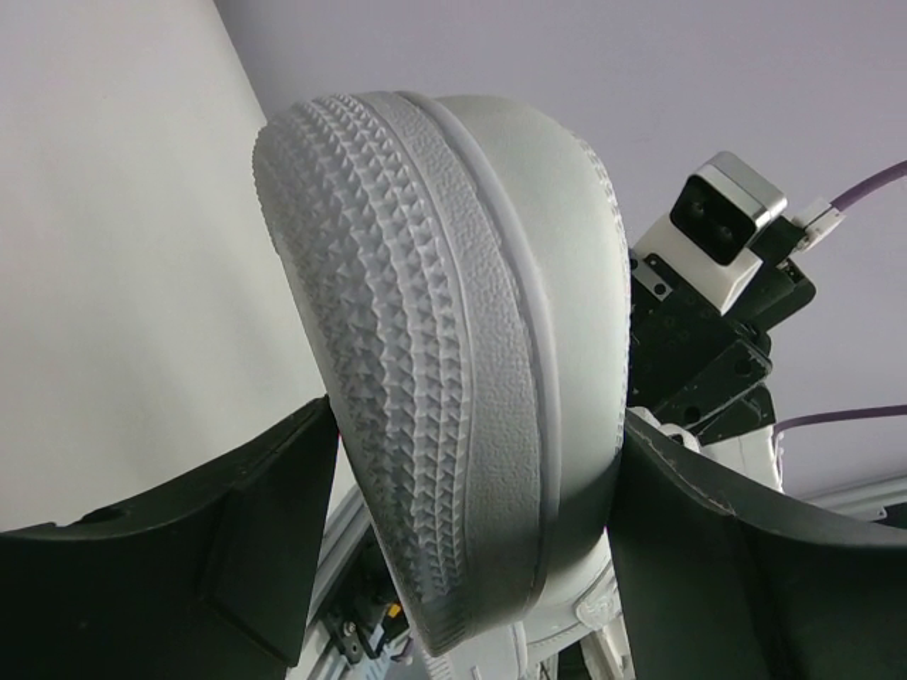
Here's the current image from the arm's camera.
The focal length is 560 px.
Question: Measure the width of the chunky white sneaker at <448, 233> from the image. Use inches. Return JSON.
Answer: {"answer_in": 1.9}

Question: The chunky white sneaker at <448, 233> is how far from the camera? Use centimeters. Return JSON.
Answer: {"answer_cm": 7.5}

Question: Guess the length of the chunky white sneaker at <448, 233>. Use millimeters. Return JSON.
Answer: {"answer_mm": 89}

